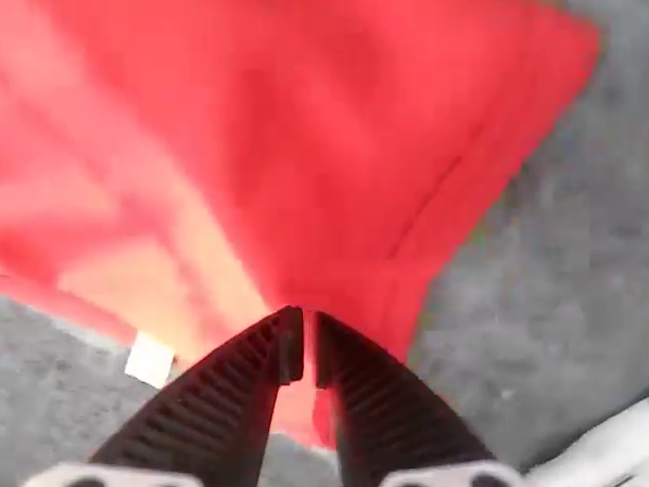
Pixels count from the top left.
**distance camera the spot at pixel (x=480, y=354)
[a] 0.119 m
[b] 0.082 m
[c] 0.175 m**
c

**How far off is the spot at pixel (x=364, y=165) from whoever took this picture?
[a] 0.025 m
[b] 0.138 m
[c] 0.078 m
[d] 0.044 m**
b

**Estimate the camera's range to the spot at pixel (x=304, y=102).
[a] 0.041 m
[b] 0.133 m
[c] 0.090 m
[d] 0.061 m**
b

**Which sits closer to the camera, the spot at pixel (x=151, y=34) or the spot at pixel (x=144, y=459), in this frame?
[a] the spot at pixel (x=144, y=459)
[b] the spot at pixel (x=151, y=34)**
a

**How far from the camera would you say the spot at pixel (x=287, y=85) is?
[a] 0.134 m
[b] 0.231 m**
a

**Give me the range from the camera to the spot at pixel (x=26, y=345).
[a] 0.057 m
[b] 0.357 m
[c] 0.194 m
[d] 0.105 m**
c

**What's the distance between the spot at pixel (x=144, y=459) and the spot at pixel (x=287, y=85)?
[a] 0.057 m
[b] 0.096 m
[c] 0.163 m**
b

